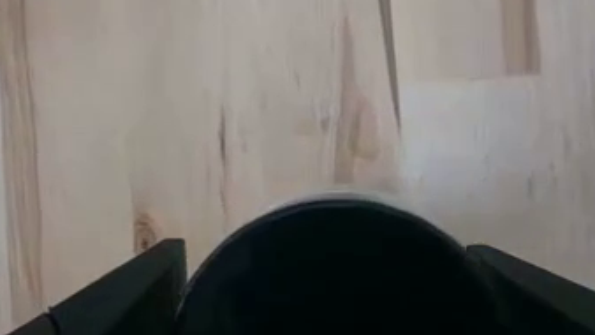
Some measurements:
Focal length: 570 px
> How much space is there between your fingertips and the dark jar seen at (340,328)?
3.9 cm
